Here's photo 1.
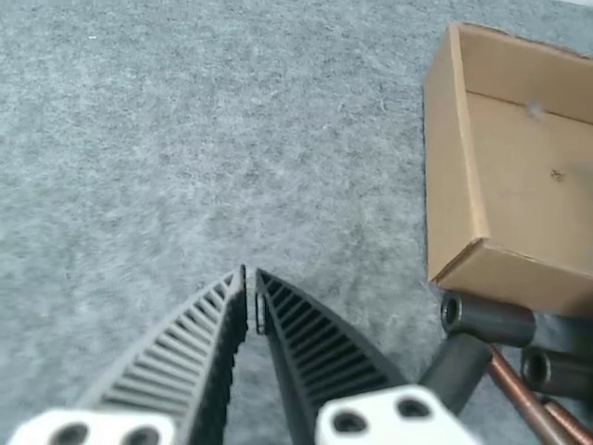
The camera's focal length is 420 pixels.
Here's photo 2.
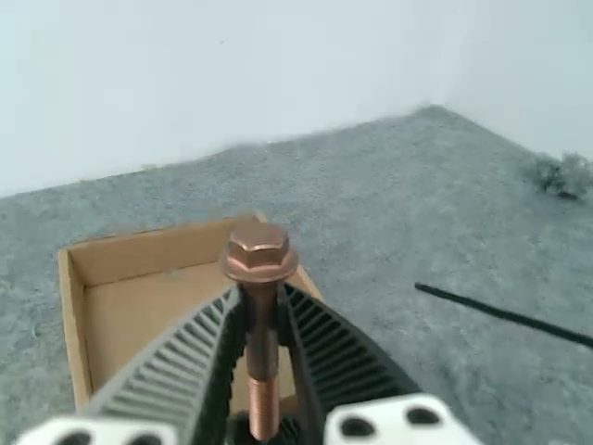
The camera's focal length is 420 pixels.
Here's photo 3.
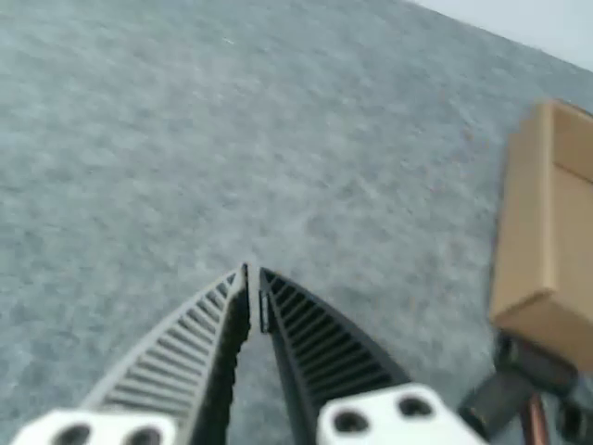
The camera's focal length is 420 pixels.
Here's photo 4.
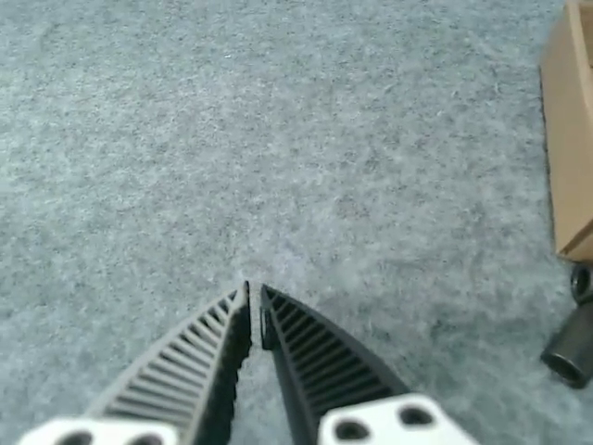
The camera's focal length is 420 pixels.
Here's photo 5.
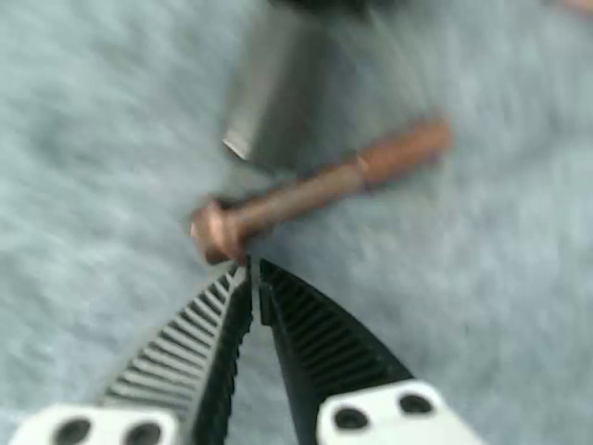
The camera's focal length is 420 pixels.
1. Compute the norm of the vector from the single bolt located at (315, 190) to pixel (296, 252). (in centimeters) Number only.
2.1
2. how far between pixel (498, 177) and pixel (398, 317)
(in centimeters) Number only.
5.0
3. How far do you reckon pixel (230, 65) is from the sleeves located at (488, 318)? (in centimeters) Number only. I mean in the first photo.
17.4
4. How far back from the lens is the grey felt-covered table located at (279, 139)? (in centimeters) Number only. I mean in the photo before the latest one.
21.9
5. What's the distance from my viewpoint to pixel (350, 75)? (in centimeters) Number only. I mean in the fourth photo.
23.7
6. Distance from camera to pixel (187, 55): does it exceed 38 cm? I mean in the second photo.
yes
